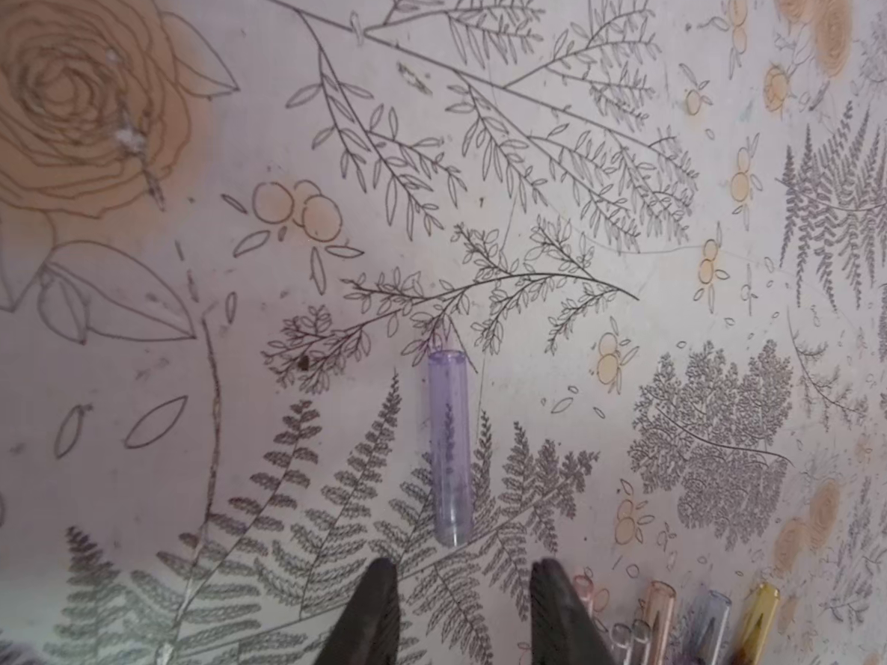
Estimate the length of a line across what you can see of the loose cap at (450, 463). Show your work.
Actual size ~ 5.3 cm
Edge pixels: (446, 348), (454, 547)
Size in pixels = sqrt((454 - 446)**2 + (547 - 348)**2) = 199 px
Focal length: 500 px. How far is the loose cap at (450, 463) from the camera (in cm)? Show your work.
Depth = focal length * actual size / size in pixels = 500 * 5.3 / 199 = 13.3 cm
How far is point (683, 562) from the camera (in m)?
0.206
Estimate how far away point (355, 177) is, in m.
0.114
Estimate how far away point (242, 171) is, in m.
0.101
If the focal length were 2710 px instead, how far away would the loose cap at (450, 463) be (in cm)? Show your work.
Depth = focal length * actual size / size in pixels = 2710 * 5.3 / 199 = 72.2 cm
